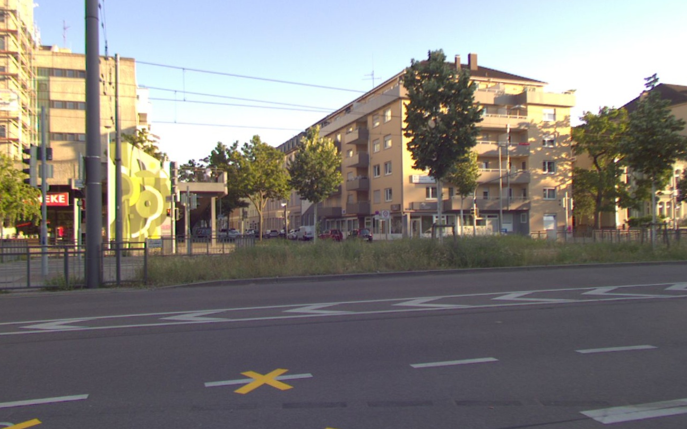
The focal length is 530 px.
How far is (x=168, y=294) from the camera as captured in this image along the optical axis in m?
10.4

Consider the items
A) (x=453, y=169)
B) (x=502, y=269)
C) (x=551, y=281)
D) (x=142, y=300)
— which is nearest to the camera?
(x=142, y=300)

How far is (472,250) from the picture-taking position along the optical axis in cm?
1526

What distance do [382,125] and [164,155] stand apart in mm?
22723

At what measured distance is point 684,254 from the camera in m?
17.9

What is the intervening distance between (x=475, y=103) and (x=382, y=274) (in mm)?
5980

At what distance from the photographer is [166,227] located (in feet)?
137

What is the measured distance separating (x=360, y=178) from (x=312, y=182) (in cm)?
3405

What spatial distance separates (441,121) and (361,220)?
158 ft

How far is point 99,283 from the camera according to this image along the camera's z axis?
11037mm

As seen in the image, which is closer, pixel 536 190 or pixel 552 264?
pixel 552 264

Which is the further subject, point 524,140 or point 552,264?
point 524,140

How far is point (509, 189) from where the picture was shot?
59.8 meters

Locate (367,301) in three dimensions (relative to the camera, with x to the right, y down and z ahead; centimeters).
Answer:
(41, 151, 940)

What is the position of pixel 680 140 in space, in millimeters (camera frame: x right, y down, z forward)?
(11456, -2455, 18902)

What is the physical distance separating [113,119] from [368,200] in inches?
1227

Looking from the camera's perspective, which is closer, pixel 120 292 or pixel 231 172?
pixel 120 292

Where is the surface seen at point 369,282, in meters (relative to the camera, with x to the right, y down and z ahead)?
(0.57, 1.51, 12.09)

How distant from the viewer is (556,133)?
58.6m

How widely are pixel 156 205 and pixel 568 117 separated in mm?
44162

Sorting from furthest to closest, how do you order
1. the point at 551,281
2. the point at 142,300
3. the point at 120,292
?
1. the point at 551,281
2. the point at 120,292
3. the point at 142,300

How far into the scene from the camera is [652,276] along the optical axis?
13162 millimetres

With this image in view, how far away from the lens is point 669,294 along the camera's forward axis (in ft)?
33.3
